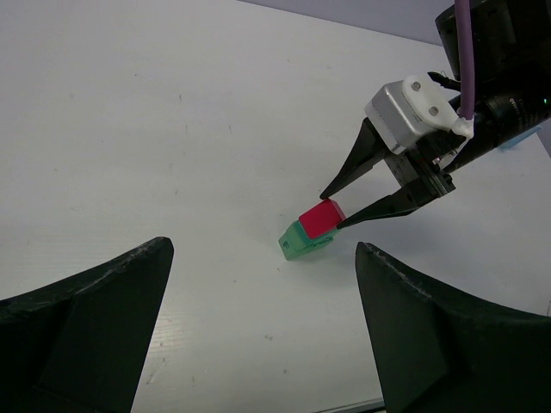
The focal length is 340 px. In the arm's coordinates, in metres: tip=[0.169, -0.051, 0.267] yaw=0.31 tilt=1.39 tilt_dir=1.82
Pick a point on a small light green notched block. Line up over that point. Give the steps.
Small light green notched block: pixel (295, 244)
Where the gripper would land: (191, 333)
Error right in the picture ≈ 0.106 m
Error up in the picture ≈ 0.101 m
Picture right, in the arm's axes = (cos(yaw), sin(yaw)) = (cos(0.31), sin(0.31)) = (0.952, 0.305)
Picture up, in the arm's axes = (-sin(yaw), cos(yaw)) = (-0.305, 0.952)
Move = error right × picture right + error up × picture up = 0.106 × (0.952, 0.305) + 0.101 × (-0.305, 0.952) = (0.070, 0.128) m
Target = tip + move = (0.169, -0.051) + (0.070, 0.128) = (0.239, 0.077) m
Length of the move = √(0.070² + 0.128²) = 0.146 m
Lined up before the move (within 0.02 m)? 0.146 ≥ 0.02, so no
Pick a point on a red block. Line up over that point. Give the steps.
Red block: pixel (325, 215)
Where the gripper would land: (191, 333)
Error right in the picture ≈ 0.119 m
Error up in the picture ≈ 0.115 m
Picture right, in the arm's axes = (cos(yaw), sin(yaw)) = (cos(0.31), sin(0.31)) = (0.952, 0.305)
Picture up, in the arm's axes = (-sin(yaw), cos(yaw)) = (-0.305, 0.952)
Move = error right × picture right + error up × picture up = 0.119 × (0.952, 0.305) + 0.115 × (-0.305, 0.952) = (0.078, 0.146) m
Target = tip + move = (0.169, -0.051) + (0.078, 0.146) = (0.247, 0.095) m
Length of the move = √(0.078² + 0.146²) = 0.166 m
Lined up before the move (within 0.02 m)? 0.166 ≥ 0.02, so no
